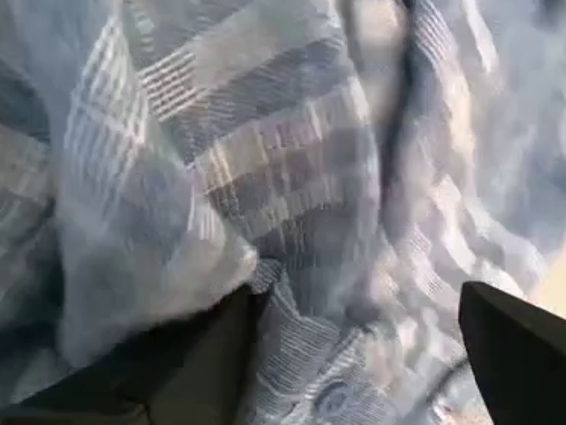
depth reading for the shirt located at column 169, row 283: 7.5 cm
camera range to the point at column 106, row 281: 7.3 cm
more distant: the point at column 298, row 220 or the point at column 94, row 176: the point at column 298, row 220
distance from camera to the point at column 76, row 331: 7.5 cm
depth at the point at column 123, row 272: 7.3 cm
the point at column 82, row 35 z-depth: 6.6 cm
